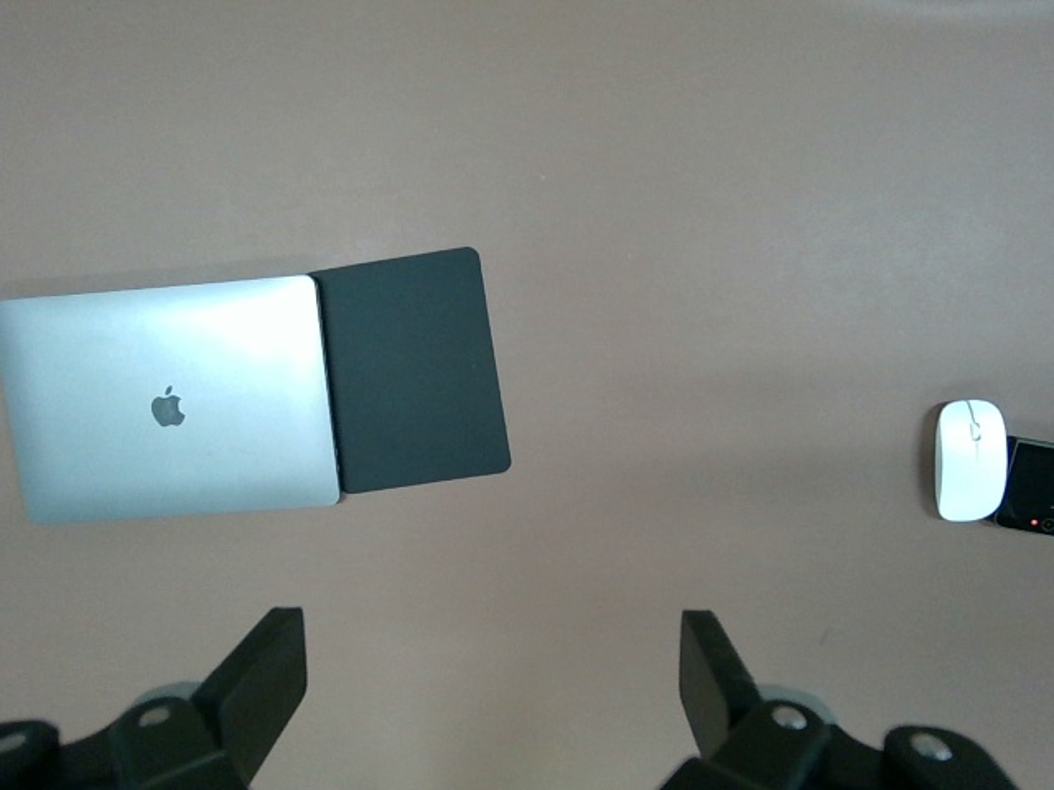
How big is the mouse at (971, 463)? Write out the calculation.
Actual size: about 10.9 cm
Edge pixels: (971, 400), (971, 519)
Apparent size = 519 - 400 = 119 px
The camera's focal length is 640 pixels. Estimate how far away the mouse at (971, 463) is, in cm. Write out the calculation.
Distance from the camera = focal length * actual size / apparent size = 640 * 10.9 / 119 = 58.6 cm
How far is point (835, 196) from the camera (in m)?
0.56
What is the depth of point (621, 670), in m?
0.62
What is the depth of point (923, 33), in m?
0.55
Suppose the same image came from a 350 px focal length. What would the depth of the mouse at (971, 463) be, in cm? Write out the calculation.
Distance from the camera = focal length * actual size / apparent size = 350 * 10.9 / 119 = 32.1 cm
